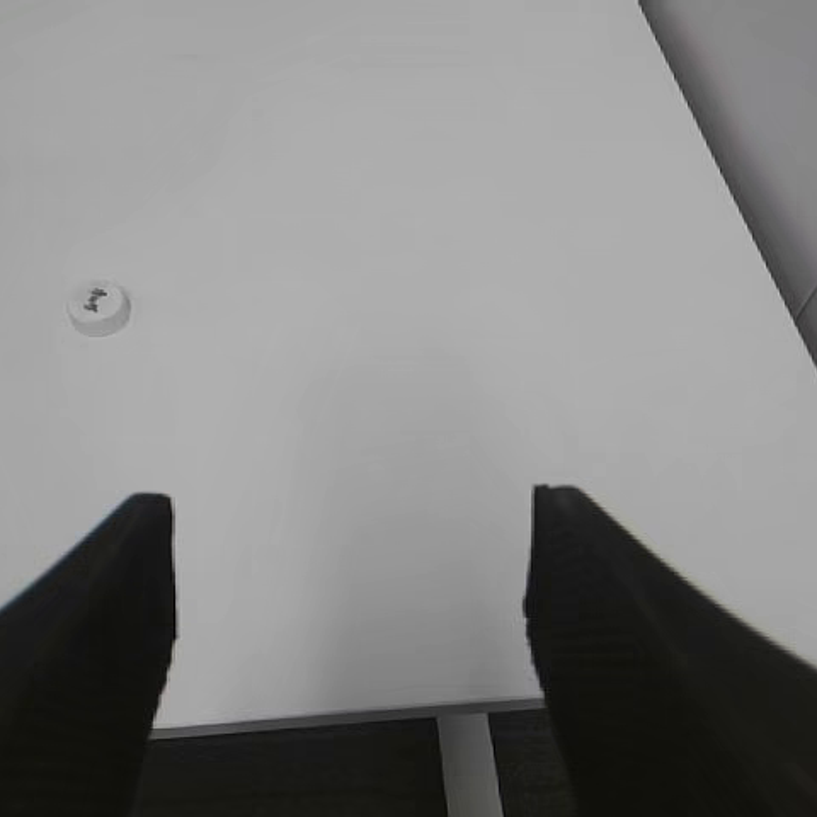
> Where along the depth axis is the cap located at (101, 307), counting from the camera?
About 44.5 cm.
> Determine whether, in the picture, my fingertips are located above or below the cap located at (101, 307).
Below.
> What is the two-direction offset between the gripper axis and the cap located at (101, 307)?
13.0 cm to the left, then 7.7 cm down.
